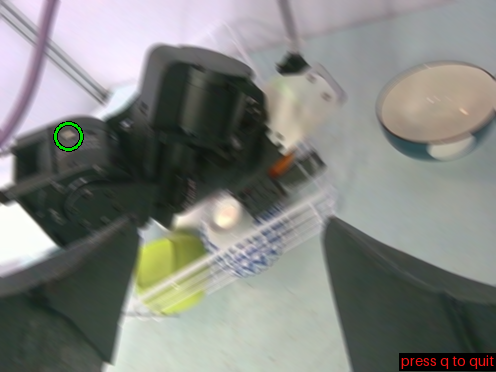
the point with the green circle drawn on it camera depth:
21.9 centimetres
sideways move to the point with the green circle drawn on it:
10.7 centimetres to the left
